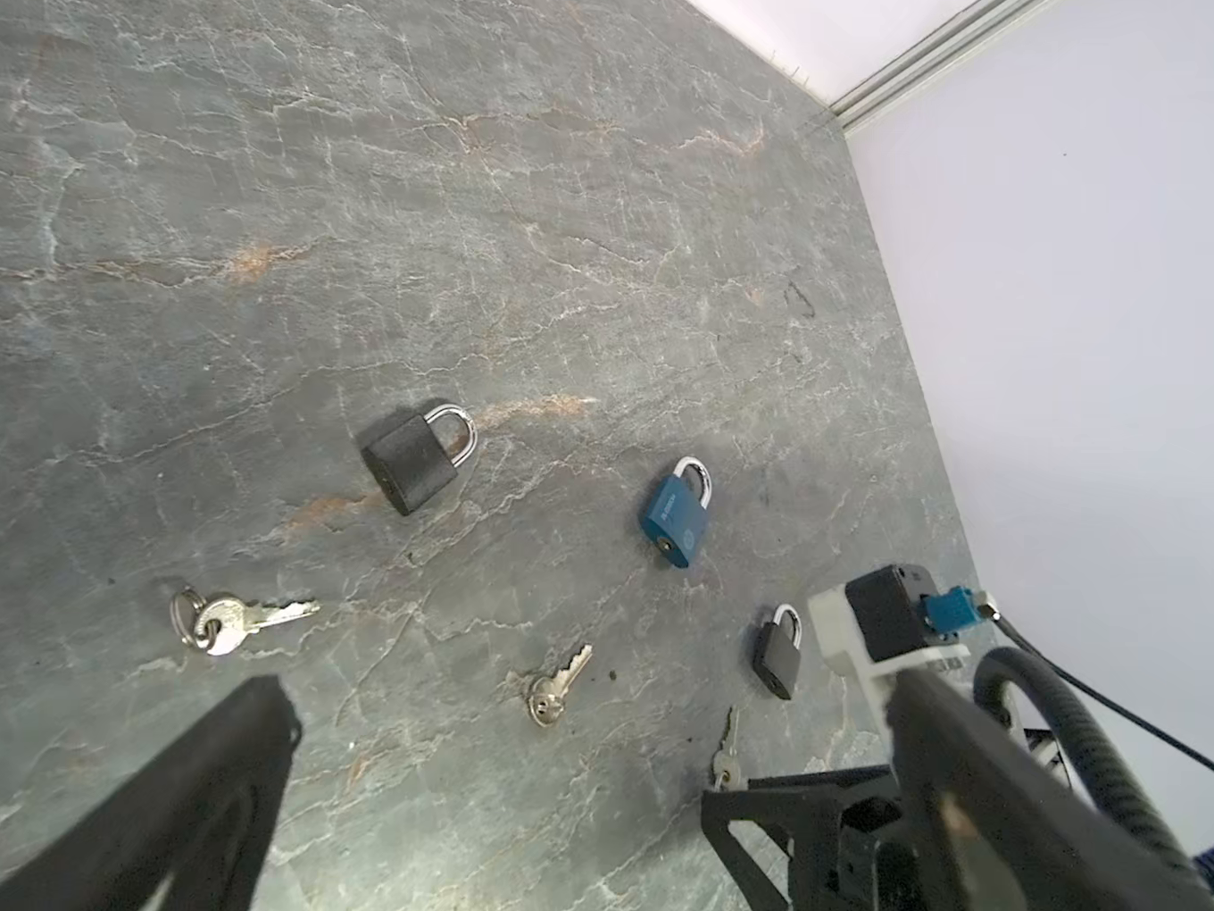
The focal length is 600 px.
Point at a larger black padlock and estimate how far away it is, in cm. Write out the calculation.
Location: (421, 455)
Endpoints: (404, 419), (447, 484)
Span in pixels = √((447 − 404)² + (484 − 419)²) = 78 px
Physical span ≈ 3.2 cm
Depth = focal length × physical span ÷ span in pixels = 600 × 3.2 ÷ 78 = 24.6 cm
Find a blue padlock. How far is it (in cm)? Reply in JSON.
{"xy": [676, 514], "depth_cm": 34.3}
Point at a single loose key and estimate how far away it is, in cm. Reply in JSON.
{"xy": [555, 683], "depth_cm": 27.7}
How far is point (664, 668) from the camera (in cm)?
32.1
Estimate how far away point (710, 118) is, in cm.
55.2
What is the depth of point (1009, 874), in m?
0.071
